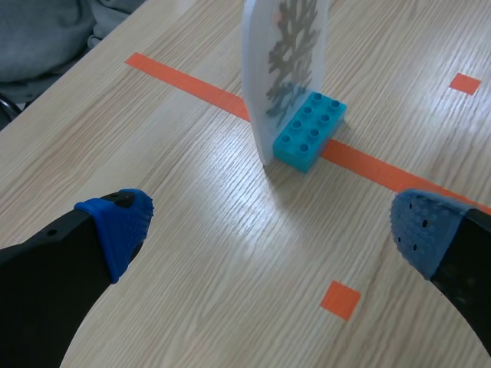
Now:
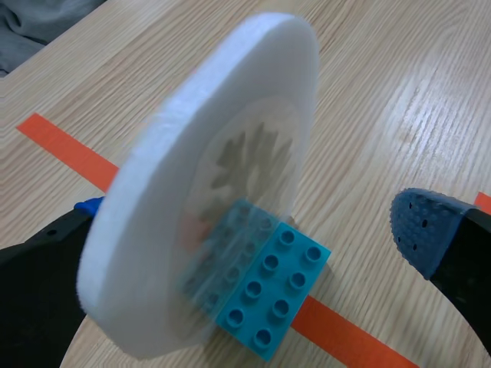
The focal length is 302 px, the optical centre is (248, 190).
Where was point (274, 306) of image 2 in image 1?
[309, 132]
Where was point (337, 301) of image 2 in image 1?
[352, 141]
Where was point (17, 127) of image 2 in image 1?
[125, 62]
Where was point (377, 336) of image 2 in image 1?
[378, 157]
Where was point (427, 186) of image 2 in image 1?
[419, 73]
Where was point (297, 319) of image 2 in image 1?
[325, 152]
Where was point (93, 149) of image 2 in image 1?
[179, 70]
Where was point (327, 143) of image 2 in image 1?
[345, 53]
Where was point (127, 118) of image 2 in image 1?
[201, 49]
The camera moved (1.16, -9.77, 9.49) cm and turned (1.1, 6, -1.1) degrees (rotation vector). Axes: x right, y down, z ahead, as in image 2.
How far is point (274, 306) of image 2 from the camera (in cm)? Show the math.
In image 1: (309, 132)
Lens distortion: small
Corrected for the turn = (309, 132) rotated by (-1.1, -6, 1.1) degrees = (278, 140)
Shift in y = 140 - 306 = -166 px
Pixels from centre = 140 - 190 = -50 px
Depth = (focal length · move down - pixels from centre · move ahead) / shift = (302 · (-9.77) - (-50) · 9.49) / (-166) = (-2950.54 - (-474.5)) / (-166) = -2476.04 / (-166) = 14.9 cm
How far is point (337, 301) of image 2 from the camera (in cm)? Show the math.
In image 1: (352, 141)
Lens distortion: small
Corrected for the turn = (352, 141) rotated by (-1.1, -6, 1.1) degrees = (318, 150)
Shift in y = 150 - 301 = -151 px
Pixels from centre = 150 - 190 = -40 px
Depth = (focal length · move down - pixels from centre · move ahead) / shift = (302 · (-9.77) - (-40) · 9.49) / (-151) = (-2950.54 - (-379.6)) / (-151) = -2570.94 / (-151) = 17.0 cm
